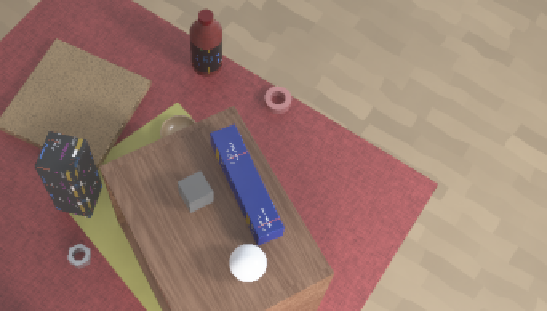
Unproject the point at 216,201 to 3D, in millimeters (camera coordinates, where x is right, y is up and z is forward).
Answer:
(-93, -74, 1237)

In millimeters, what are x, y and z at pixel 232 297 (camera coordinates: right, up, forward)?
(-63, -218, 1171)

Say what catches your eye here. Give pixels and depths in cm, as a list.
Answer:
- bottle [207, 44]: 151.8 cm
- box [247, 185]: 121.1 cm
- ball [248, 262]: 113.9 cm

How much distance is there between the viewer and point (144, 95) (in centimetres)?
159.6

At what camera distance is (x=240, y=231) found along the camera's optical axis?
1.218 metres

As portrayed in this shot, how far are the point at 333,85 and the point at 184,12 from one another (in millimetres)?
591

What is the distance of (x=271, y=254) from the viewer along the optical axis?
1.205 m

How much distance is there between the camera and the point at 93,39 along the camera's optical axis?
165.0cm

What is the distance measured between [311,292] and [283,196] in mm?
161

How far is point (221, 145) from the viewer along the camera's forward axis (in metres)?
1.239

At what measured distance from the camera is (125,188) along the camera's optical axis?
1.236m

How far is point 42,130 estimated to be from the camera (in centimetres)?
152.4

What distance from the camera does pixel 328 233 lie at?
1493mm
